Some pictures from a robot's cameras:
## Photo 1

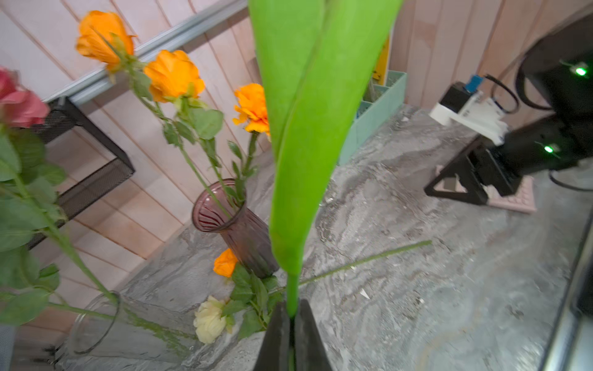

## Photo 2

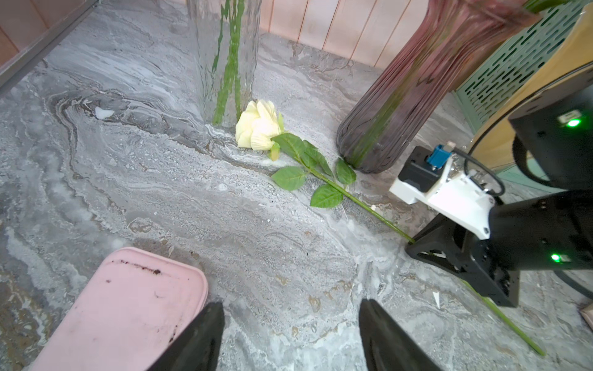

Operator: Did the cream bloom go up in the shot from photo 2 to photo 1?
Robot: No
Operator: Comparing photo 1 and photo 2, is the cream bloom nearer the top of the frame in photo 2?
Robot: Yes
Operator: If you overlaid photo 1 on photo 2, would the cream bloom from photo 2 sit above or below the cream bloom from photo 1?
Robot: Above
